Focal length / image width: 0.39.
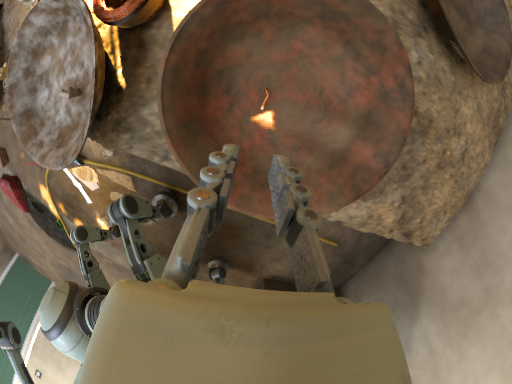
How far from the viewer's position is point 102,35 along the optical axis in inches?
7.82

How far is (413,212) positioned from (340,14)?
0.51 m

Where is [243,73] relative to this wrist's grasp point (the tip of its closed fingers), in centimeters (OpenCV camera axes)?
(-1.8, -16.6, 11.6)

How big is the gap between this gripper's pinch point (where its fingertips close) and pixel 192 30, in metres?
0.19

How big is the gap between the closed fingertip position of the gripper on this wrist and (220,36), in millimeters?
208

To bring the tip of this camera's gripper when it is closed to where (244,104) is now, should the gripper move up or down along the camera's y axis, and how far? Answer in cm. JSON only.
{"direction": "up", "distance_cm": 12.4}

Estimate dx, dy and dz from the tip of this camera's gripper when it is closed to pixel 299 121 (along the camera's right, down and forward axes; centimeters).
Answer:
(7.3, -10.2, 15.9)

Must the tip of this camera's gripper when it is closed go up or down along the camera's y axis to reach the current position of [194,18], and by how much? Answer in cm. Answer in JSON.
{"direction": "up", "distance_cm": 18.0}

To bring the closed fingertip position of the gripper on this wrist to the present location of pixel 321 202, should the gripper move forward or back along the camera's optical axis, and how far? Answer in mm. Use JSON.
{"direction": "forward", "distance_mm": 156}

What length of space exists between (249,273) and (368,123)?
74.9 centimetres

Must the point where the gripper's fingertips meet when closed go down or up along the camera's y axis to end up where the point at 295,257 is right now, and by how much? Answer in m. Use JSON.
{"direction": "down", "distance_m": 0.048}

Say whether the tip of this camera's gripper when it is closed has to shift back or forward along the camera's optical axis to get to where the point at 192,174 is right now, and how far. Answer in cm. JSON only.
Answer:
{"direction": "forward", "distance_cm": 11.6}

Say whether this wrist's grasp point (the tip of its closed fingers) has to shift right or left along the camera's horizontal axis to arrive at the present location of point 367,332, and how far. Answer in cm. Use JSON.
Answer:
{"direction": "right", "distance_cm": 3.1}

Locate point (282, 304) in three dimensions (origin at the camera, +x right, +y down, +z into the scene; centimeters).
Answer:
(0.7, 2.9, 4.5)

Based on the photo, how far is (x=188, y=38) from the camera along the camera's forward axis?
174 millimetres

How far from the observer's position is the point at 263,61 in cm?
25.4

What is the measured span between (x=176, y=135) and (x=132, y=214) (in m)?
0.27

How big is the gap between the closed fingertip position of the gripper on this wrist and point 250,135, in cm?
19.1

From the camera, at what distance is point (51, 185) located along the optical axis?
1.827ft

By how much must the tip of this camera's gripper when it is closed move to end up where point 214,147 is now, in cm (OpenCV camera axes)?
(-6.3, -5.4, 14.8)
